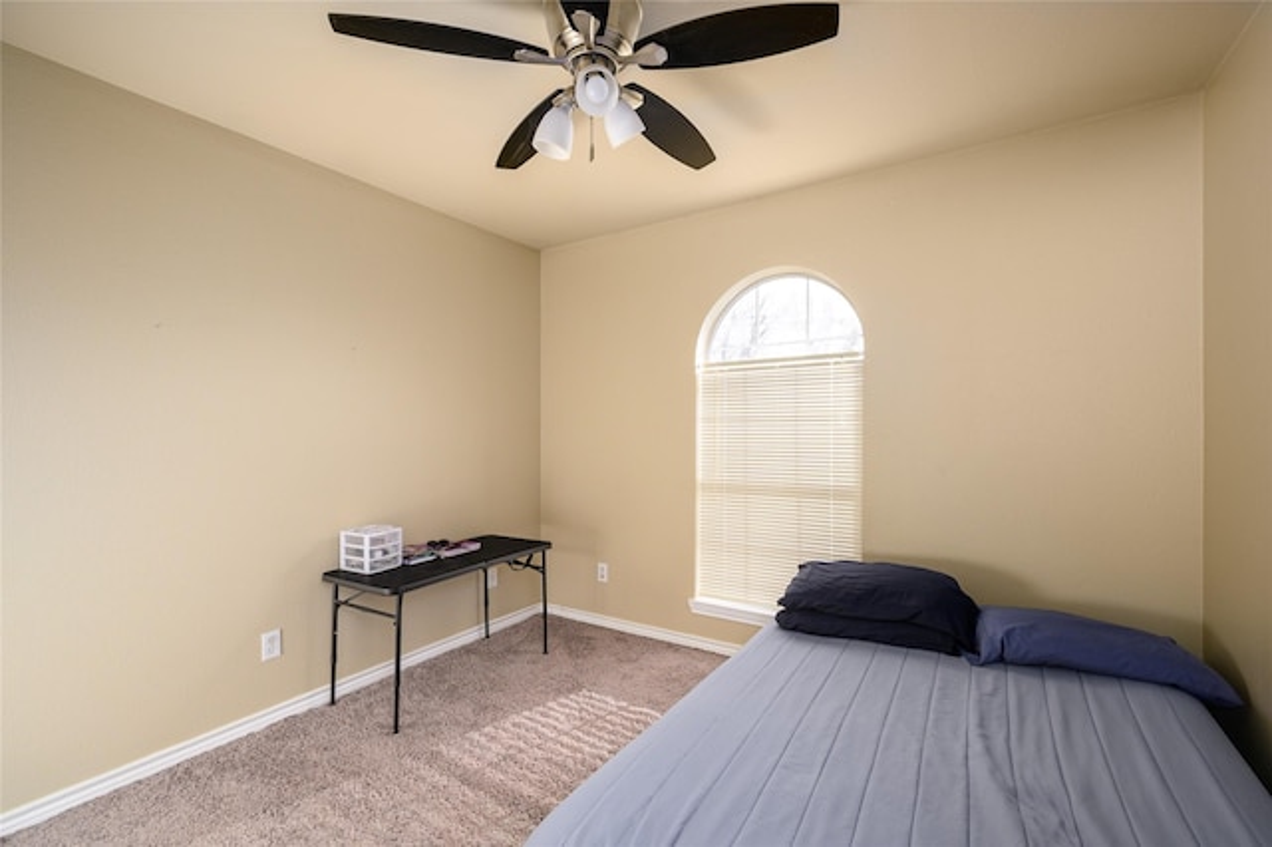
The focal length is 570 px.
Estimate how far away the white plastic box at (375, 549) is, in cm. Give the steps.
Edge pixels: (339, 549), (404, 549)
Actual size ≈ 31.1 cm
Size in pixels = 404 - 339 = 65 px
Depth = focal length * actual size / size in pixels = 570 * 31.1 / 65 = 272.7 cm
